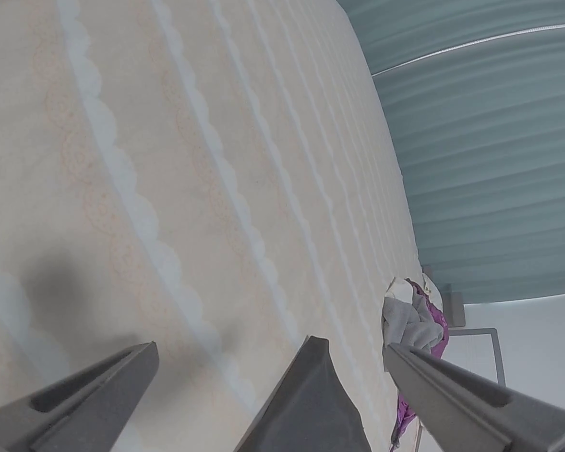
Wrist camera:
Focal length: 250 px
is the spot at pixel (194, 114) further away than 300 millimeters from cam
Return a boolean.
false
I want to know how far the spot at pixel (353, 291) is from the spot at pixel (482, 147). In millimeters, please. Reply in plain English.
They're about 1461 millimeters apart.
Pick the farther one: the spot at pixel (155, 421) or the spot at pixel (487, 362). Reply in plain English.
The spot at pixel (487, 362), by depth.
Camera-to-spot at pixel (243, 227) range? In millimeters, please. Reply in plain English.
Close to 193 millimeters.
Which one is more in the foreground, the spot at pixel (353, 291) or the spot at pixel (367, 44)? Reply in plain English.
Pretty sure it's the spot at pixel (353, 291).
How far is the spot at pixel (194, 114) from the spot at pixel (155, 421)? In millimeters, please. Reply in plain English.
201 millimeters or so.
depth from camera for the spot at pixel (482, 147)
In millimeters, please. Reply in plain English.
It's roughly 1189 millimeters from the lens.
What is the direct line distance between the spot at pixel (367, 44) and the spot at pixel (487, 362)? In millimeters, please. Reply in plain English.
The distance is about 1973 millimeters.
